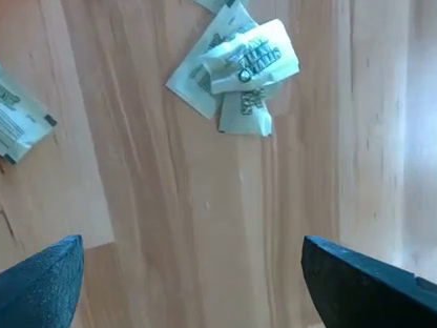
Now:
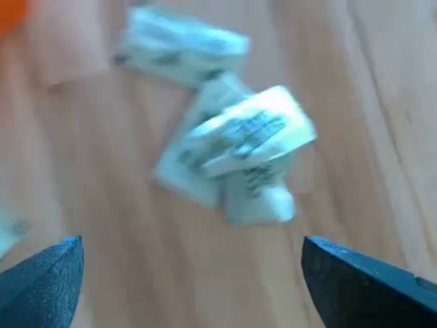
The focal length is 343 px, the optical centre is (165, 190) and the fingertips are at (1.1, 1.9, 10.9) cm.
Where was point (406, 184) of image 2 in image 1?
[352, 116]
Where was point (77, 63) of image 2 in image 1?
out of view
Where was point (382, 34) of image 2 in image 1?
out of view
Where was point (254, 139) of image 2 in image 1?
[255, 66]
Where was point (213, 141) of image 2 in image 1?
[223, 63]
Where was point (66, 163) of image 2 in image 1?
[93, 65]
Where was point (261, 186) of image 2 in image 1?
[252, 106]
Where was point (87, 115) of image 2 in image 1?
[115, 20]
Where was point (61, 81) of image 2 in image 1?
out of view
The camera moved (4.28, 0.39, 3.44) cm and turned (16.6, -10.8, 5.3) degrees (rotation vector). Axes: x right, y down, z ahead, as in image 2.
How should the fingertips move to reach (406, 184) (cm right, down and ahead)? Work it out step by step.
Match in image 1: (352, 116)
Lens distortion: small
With the camera's turn undone = (352, 116) rotated by (-16.6, 10.8, -5.3) degrees = (435, 192)
Shift in x = 435 - 406 = 29 px
Pixels from centre = 435 - 165 = 270 px
Depth = (focal length * move right - pixels from centre * move ahead) / shift = (343 * 4.28 - 270 * 3.44) / 29 = (1468.04 - 928.8) / 29 = 539.24 / 29 = 18.6 cm
Right of the camera ≈ 13.2 cm
Down from the camera ≈ -0.3 cm
Offset = (right, down, depth) - fingertips = (13.2, -0.3, 18.6) - (1.1, 1.9, 10.9) = (12.1, -2.2, 7.7) cm
Is that point where the fingertips would close? no
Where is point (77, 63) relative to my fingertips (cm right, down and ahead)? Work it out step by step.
Match in image 1: out of view, so can't triangulate
Depth ≈ 17.2 cm
Right of the camera = (x - centre x) * depth / focal length = (77 - 165) * 17.2 / 343 = -4.4 cm
Down from the camera = (y - centre y) * depth / focal length = (63 - 190) * 17.2 / 343 = -6.4 cm
Offset = (right, down, depth) - fingertips = (-4.4, -6.4, 17.2) - (1.1, 1.9, 10.9) = (-5.5, -8.3, 6.3) cm
Is that point where the fingertips would close? no
